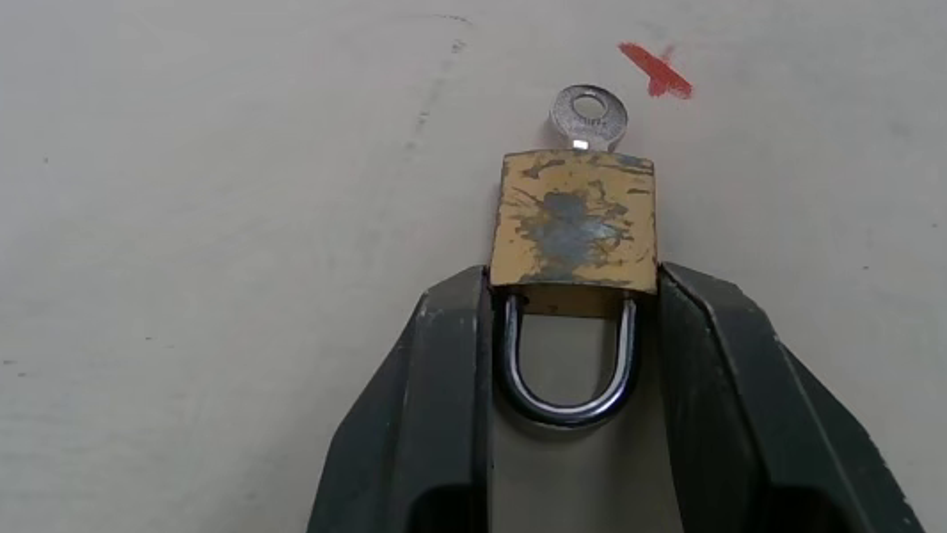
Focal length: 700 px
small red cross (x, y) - (658,71)
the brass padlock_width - 22 mm
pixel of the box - Not visible
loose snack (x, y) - No loose snack in this image
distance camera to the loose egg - Not visible
